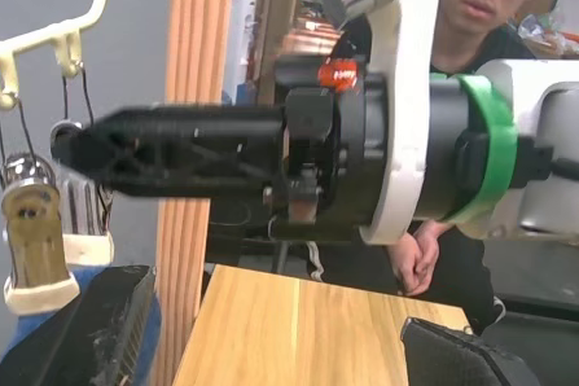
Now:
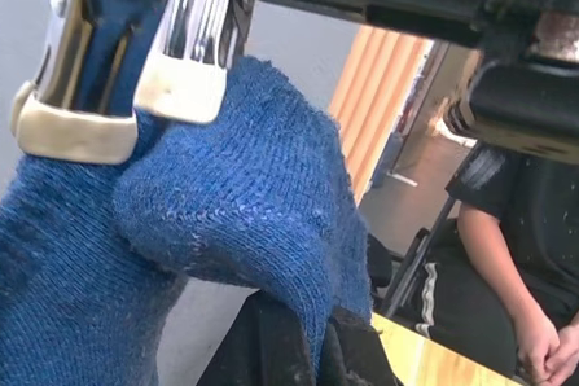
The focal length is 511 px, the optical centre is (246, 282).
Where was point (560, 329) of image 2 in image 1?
[412, 234]
